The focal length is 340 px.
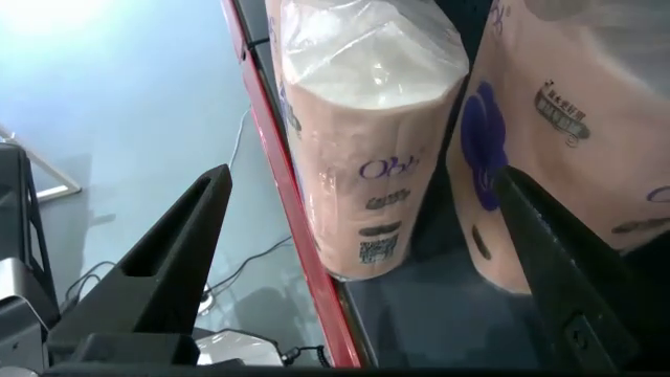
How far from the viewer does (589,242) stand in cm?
8.5

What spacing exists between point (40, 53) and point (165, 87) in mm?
893

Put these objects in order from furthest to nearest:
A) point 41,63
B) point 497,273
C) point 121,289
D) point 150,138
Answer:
point 41,63
point 150,138
point 497,273
point 121,289

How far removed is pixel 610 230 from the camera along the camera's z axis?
0.530 feet

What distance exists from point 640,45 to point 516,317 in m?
0.198

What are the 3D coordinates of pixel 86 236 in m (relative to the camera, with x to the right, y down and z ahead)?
(-0.986, 0.193, 1.349)

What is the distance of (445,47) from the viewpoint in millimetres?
130

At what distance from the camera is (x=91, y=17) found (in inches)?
81.19

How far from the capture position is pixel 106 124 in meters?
1.630

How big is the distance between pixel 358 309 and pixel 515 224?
0.182 metres

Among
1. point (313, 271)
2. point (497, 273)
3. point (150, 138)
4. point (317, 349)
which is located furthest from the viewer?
point (150, 138)

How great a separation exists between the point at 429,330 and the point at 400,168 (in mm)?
160

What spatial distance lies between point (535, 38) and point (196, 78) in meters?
1.826

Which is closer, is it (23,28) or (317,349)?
(317,349)

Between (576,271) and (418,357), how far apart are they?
196 millimetres

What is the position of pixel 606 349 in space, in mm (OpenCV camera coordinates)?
(56, 33, 70)

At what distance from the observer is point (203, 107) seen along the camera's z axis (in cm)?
163.4

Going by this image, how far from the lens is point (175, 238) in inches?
3.57

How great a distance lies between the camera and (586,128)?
5.38 inches

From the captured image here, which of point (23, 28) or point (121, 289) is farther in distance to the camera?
point (23, 28)

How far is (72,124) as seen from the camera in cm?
165.0

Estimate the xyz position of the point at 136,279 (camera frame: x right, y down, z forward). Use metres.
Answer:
(-0.044, 0.020, 0.076)
